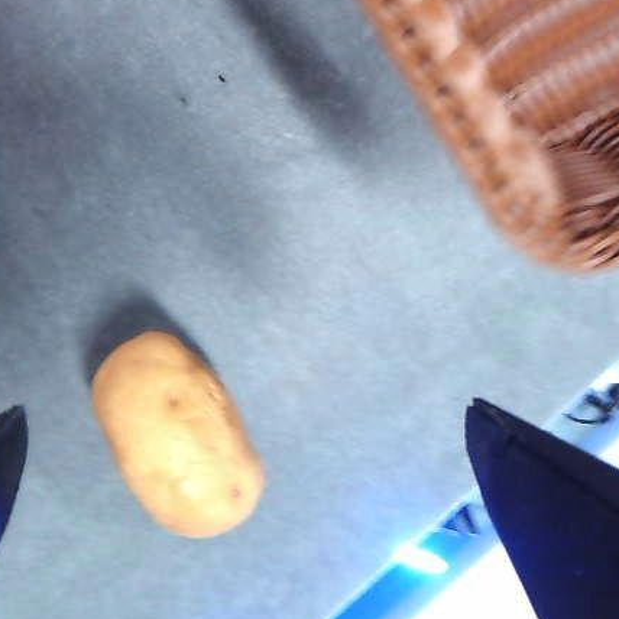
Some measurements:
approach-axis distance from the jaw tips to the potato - 110 mm
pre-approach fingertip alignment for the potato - left 28 mm, down 73 mm
